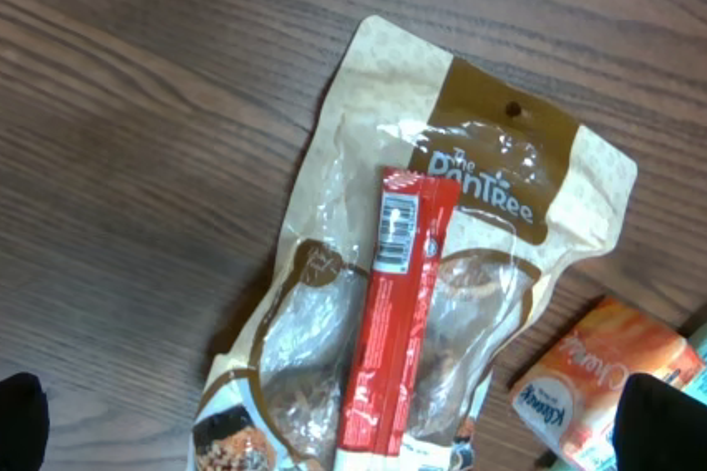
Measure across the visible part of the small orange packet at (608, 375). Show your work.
Physical span ≈ 7.5 cm
Edge pixels: (543, 438), (663, 324)
Span in pixels = √((663 - 543)² + (438 - 324)²) = 166 px
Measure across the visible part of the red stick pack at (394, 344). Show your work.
Physical span ≈ 2.7 cm
Edge pixels: (359, 338), (420, 349)
Span in pixels = √((420 - 359)² + (349 - 338)²) = 62 px
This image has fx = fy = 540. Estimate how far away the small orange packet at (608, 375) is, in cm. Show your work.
Distance from the camera = focal length × physical span / span in pixels = 540 × 7.5 / 166 = 24.4 cm
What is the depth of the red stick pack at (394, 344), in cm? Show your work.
Distance from the camera = focal length × physical span / span in pixels = 540 × 2.7 / 62 = 23.5 cm
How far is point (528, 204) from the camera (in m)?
0.239
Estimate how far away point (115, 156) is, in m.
0.234
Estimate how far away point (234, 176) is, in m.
0.242
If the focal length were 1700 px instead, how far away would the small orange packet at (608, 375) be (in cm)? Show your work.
Distance from the camera = focal length × physical span / span in pixels = 1700 × 7.5 / 166 = 76.8 cm
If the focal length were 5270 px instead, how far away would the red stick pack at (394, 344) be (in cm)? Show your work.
Distance from the camera = focal length × physical span / span in pixels = 5270 × 2.7 / 62 = 229.5 cm
